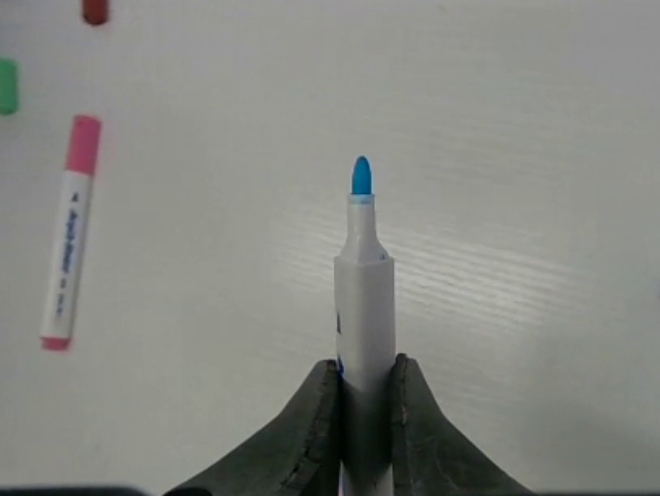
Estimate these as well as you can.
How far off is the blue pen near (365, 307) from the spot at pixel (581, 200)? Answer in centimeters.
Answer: 13.8
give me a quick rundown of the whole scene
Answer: Dark gripper fingers are holding an uncapped white marker upright in the frame, with its tip exposed. A capped marker with a white barrel and pink cap lies to the left. A green piece and a dark red piece are partly cut off at the left and top edges, and the right side is clear.
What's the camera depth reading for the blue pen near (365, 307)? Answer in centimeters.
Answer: 12.9
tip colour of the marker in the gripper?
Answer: Blue
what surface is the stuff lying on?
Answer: Plain whitish, slightly glossy surface
